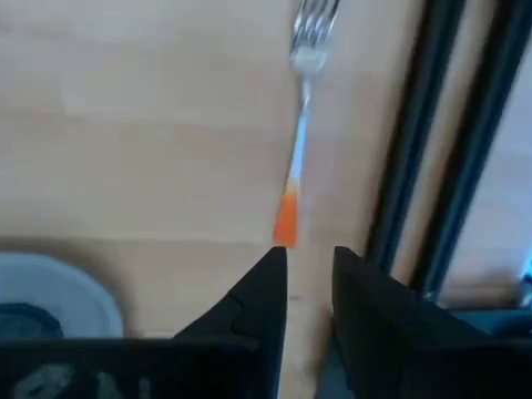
Question: The fork located at [299, 133]: still ahead of the fingertips after they advance 10 inches in the direction they face?
Answer: no

